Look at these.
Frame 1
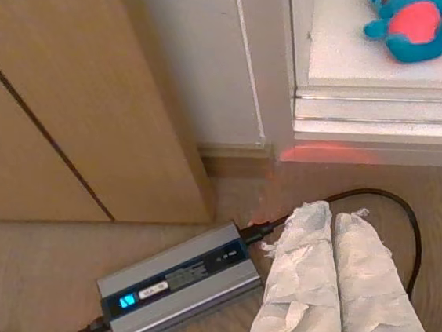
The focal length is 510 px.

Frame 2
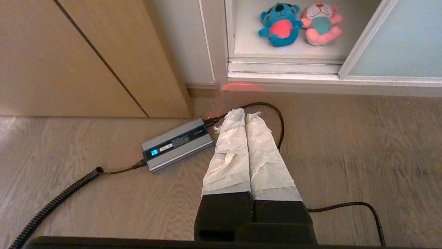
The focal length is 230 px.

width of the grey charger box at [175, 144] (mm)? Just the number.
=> 109
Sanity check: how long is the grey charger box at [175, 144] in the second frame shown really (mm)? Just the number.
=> 227
